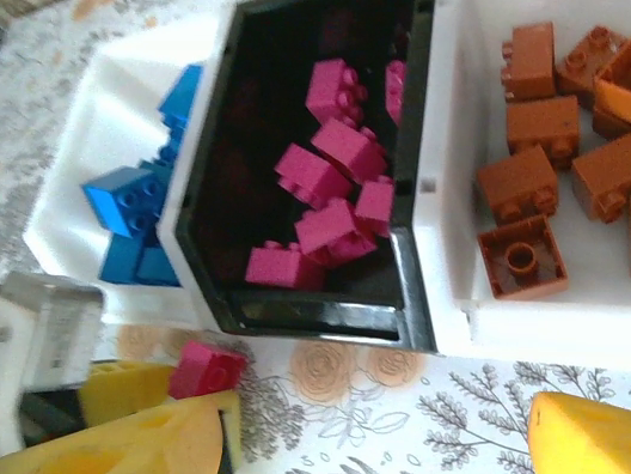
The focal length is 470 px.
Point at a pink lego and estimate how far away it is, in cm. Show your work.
Position in the image: (311, 178)
Edge pixels: (298, 199), (325, 161)
Size in the image = sqrt((325 - 298)^2 + (199 - 161)^2) = 47 px
Real size: about 2.6 cm
Depth = focal length * real size / size in the image = 470 * 2.6 / 47 = 26.0 cm
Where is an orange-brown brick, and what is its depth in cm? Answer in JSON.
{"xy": [626, 166], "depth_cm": 19.2}
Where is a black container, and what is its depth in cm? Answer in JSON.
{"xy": [369, 19], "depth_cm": 24.3}
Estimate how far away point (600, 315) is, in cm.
16.7
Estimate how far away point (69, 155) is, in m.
0.29
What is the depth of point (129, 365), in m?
0.27
